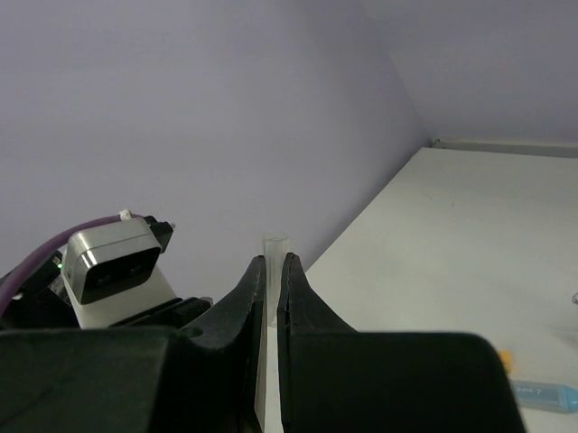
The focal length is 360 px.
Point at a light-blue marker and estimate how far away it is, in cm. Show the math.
Position in the image: (553, 397)
Endpoints: (543, 409), (545, 383)
Apparent span = √((545 − 543)² + (409 − 383)²) = 26 px
Real span ≈ 2.4 cm
Distance from the camera = focal length × real span ÷ apparent span = 360 × 2.4 ÷ 26 = 33.2 cm
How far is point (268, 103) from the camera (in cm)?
65.4
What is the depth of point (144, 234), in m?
0.203
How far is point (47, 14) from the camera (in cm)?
48.4
